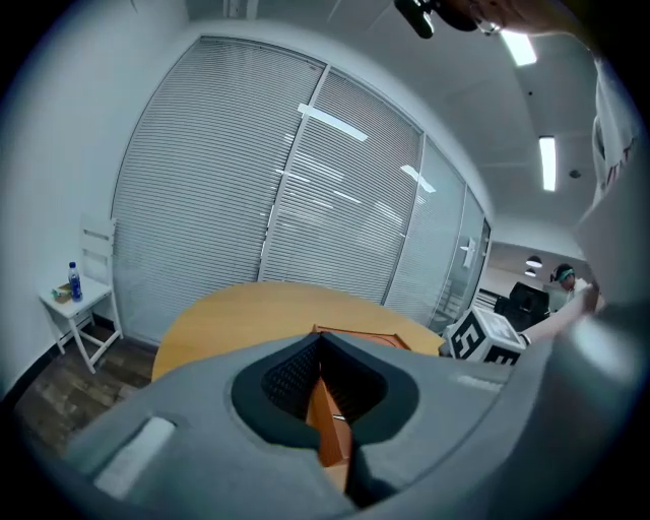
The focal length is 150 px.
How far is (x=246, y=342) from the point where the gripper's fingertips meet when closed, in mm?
323

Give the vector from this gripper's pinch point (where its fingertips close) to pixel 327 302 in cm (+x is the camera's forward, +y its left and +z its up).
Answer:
(62.2, -0.9, -16.0)

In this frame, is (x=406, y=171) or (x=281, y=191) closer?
(x=281, y=191)

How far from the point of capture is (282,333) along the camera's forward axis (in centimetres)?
40.1

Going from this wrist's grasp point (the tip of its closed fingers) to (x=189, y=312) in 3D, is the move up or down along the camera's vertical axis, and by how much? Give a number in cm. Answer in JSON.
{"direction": "down", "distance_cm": 9.7}

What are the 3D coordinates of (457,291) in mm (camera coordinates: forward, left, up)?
(2107, -2282, -572)

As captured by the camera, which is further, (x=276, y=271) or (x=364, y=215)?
(x=364, y=215)

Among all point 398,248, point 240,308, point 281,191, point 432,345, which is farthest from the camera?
point 398,248

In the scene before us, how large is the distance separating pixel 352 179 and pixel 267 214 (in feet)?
2.104

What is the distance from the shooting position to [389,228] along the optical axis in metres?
1.228

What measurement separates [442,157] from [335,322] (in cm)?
214.2

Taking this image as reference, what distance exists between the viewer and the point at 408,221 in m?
1.290

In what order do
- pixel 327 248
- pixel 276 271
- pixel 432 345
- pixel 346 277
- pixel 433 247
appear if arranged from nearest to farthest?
pixel 432 345
pixel 276 271
pixel 327 248
pixel 346 277
pixel 433 247

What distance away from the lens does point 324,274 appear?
1.090 meters

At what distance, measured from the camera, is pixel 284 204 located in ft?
2.924

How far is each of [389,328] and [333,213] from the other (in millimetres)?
772

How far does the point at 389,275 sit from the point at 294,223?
964 mm

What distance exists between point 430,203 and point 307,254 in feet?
4.571

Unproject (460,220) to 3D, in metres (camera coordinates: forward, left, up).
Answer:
(1.712, -1.927, 0.534)

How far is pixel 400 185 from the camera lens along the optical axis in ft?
3.886

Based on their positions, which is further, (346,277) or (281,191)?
(346,277)

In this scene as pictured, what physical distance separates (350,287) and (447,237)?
1496 mm

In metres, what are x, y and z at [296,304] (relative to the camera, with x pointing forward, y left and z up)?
(0.615, 0.116, -0.189)

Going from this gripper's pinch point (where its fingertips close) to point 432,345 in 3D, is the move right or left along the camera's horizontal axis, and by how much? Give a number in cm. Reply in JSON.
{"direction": "right", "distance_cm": 44.1}

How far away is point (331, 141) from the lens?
2.953ft

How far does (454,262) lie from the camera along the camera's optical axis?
1835mm

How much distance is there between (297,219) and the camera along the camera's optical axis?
3.078 ft
